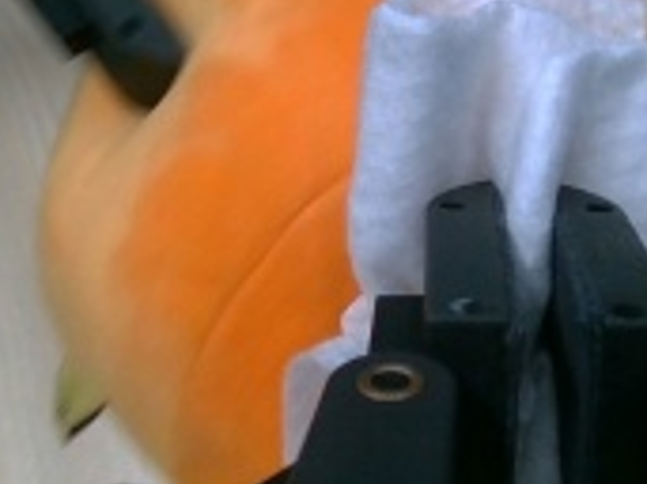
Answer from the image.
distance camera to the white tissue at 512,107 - 101 millimeters
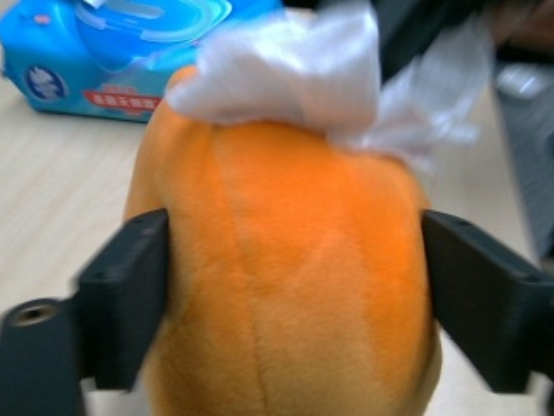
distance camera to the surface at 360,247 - 91 millimeters
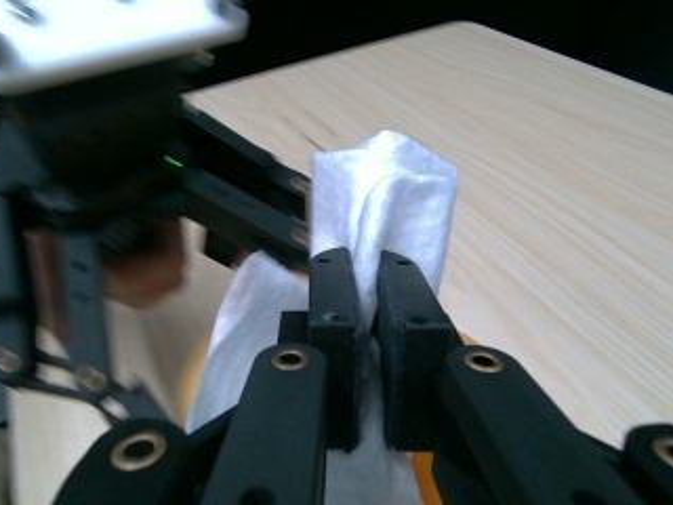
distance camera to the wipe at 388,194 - 101 millimeters
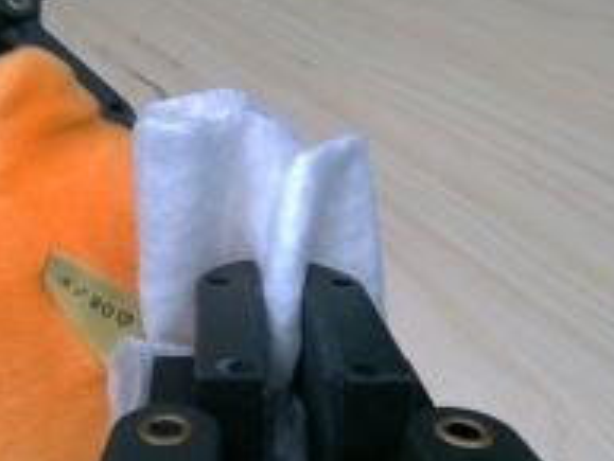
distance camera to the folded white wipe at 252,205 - 99 millimeters
